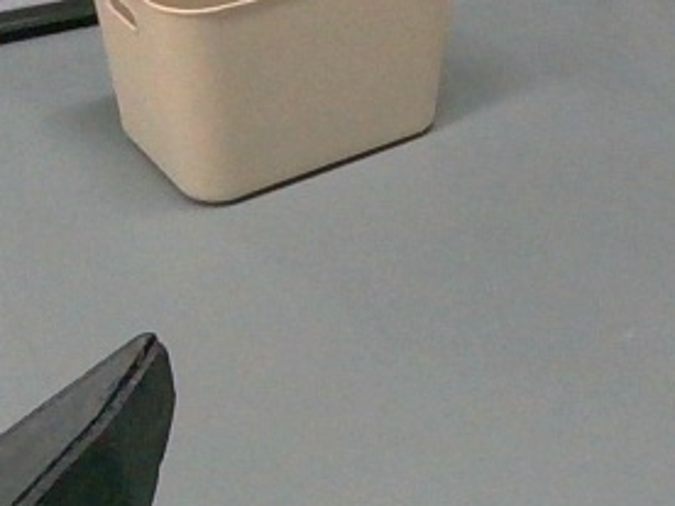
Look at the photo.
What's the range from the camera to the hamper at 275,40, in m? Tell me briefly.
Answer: The hamper at 275,40 lies at roughly 1.009 meters from the camera.
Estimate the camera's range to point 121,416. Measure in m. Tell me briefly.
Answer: From the lens, point 121,416 is about 0.092 meters away.
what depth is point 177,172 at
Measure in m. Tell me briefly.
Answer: Point 177,172 lies at roughly 1.100 meters from the camera.
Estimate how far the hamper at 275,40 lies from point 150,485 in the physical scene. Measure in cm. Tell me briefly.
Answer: As the crow flies, point 150,485 to the hamper at 275,40 is 94.0 centimeters.
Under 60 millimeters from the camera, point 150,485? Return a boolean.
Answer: False
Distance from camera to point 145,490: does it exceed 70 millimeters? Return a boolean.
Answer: True
